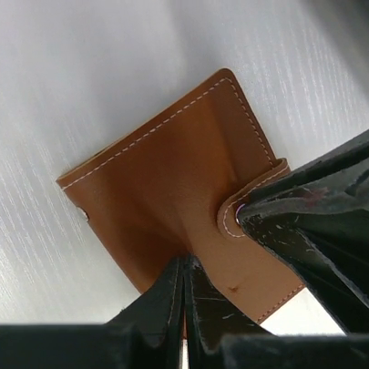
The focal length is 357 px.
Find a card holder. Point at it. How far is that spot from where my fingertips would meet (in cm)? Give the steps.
Where the fingertips would meet: pixel (184, 265), depth ≈ 14.9 cm
Card holder: pixel (160, 173), depth ≈ 14.5 cm
Ahead = object depth - fingertip depth = 14.5 - 14.9 = -0.4 cm
Right of the fingertips ≈ -1.0 cm
Down from the fingertips ≈ -3.8 cm
Distance = sqrt(ahead^2 + right^2 + down^2) = sqrt((-0.4)^2 + (-1.0)^2 + (-3.8)^2) = 3.9 cm
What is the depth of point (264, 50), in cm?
15.0
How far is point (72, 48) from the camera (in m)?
0.127
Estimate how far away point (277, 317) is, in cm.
18.8
